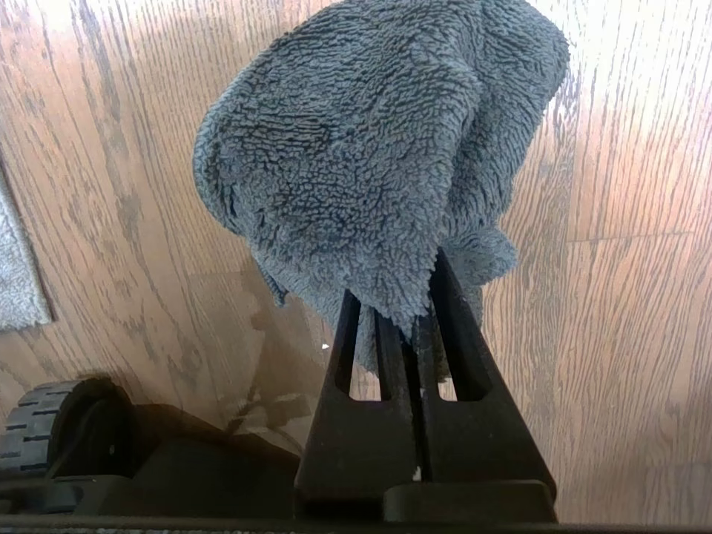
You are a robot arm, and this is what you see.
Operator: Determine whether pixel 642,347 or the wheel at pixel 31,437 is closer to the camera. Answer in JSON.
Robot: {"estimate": "wheel at pixel 31,437"}
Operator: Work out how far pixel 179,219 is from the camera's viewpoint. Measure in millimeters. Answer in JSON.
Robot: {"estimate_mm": 466}
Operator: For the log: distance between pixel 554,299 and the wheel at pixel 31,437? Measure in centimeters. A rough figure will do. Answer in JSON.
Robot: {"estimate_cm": 51}
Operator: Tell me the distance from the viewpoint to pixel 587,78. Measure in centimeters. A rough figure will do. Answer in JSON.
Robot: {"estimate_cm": 41}
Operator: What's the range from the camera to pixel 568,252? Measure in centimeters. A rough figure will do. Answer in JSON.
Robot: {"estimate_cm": 47}
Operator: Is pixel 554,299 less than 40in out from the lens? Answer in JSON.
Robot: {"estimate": true}
